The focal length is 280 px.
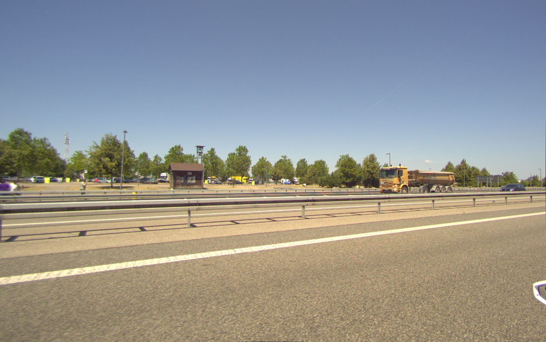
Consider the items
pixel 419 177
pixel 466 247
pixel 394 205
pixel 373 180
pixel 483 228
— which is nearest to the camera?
pixel 466 247

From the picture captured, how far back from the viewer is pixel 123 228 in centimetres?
741

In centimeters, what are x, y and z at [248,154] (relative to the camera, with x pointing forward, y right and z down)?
(7310, -706, -452)

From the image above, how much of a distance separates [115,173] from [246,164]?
39.6m

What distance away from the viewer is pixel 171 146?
212 feet

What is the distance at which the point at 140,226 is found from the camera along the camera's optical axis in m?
7.81

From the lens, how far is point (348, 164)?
59.5 m

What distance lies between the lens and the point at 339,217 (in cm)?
1000

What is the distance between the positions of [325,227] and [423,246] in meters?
2.65

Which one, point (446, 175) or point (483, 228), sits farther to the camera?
point (446, 175)

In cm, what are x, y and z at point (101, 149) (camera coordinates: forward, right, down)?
(3654, -2268, -294)

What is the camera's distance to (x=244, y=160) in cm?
7236

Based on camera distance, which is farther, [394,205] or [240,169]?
[240,169]

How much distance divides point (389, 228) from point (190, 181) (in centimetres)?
3707

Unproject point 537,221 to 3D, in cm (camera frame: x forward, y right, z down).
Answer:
(1006, 943, 166)

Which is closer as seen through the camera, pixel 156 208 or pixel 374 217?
pixel 156 208

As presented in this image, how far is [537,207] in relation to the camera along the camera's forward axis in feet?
48.5

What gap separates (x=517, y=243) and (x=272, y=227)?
19.2 feet

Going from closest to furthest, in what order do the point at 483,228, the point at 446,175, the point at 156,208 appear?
the point at 156,208 < the point at 483,228 < the point at 446,175

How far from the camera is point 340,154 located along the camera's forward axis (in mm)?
72063

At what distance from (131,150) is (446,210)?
6186 centimetres

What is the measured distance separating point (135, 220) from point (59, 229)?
2.09 metres

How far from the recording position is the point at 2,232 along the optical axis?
22.7ft
